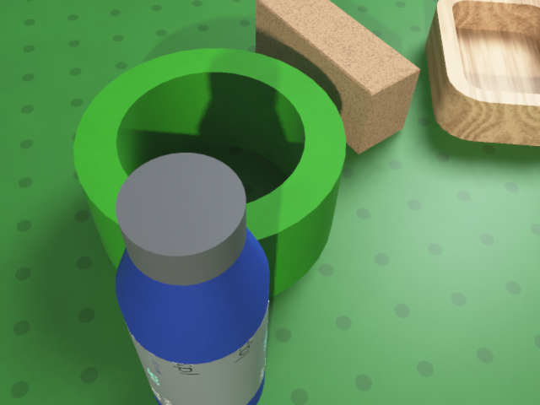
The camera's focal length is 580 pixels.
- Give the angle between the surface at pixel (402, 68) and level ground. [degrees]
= 0
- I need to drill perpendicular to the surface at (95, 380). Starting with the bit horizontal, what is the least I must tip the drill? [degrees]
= 90
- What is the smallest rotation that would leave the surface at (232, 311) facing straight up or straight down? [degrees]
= 69
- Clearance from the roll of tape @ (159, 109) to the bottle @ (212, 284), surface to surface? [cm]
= 0.6
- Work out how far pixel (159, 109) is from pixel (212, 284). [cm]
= 14.1
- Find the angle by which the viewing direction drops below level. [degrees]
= 53
